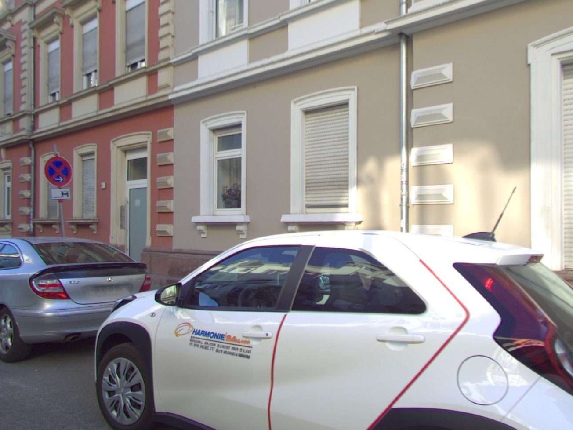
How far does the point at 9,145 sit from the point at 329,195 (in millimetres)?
12873

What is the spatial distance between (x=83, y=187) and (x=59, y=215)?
4.52ft

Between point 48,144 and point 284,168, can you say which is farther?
point 48,144

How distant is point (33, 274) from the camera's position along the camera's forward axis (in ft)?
15.6

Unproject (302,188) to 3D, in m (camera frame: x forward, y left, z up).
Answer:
(7.77, -0.27, 0.45)

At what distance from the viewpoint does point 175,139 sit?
9.80 metres

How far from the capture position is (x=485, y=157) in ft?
18.7

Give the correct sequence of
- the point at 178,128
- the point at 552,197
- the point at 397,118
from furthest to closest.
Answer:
the point at 178,128 → the point at 397,118 → the point at 552,197

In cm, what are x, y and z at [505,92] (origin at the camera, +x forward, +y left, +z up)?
(557, -272, 149)

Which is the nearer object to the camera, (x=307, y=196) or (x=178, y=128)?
(x=307, y=196)

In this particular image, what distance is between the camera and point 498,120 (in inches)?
219

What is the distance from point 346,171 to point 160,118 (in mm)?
5061

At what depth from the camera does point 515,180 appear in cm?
545

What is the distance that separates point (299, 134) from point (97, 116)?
21.2ft

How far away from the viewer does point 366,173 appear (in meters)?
6.89

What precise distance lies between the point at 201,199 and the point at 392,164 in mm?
4235

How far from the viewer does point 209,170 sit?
9183 millimetres

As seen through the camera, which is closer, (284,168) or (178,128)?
(284,168)

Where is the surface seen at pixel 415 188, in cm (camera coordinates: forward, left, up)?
(620, -179, 35)

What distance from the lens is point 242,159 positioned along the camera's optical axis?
959cm

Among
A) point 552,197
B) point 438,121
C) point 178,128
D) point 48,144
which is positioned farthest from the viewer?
point 48,144

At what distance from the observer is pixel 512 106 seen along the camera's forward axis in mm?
5498

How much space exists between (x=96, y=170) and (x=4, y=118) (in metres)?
6.98
